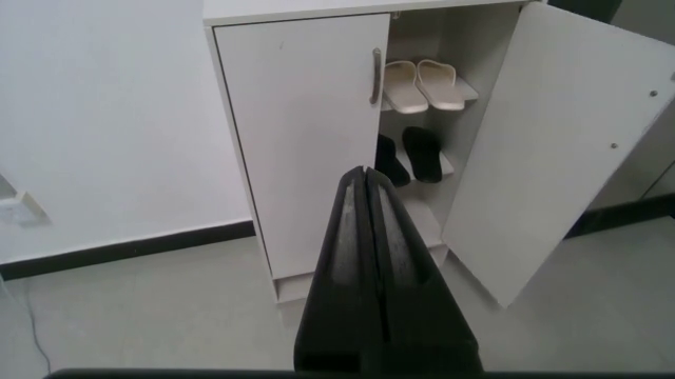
The range from the camera to the shut door at (306,137) is 60.9 centimeters.
In this image, the depth of pixel (327,60) is roughly 52.2 centimeters.
The depth at pixel (258,358) is 92.8 centimeters.
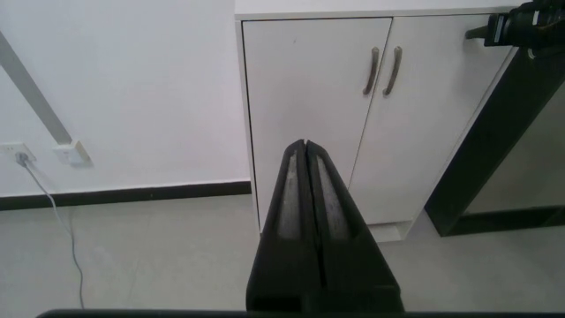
The range from the camera to pixel (41,132) is 90.8 centimeters.
In this image, the depth of the floor at (159,256) is roughly 101.7 centimeters.
The depth at pixel (358,77) is 55.5 centimeters.
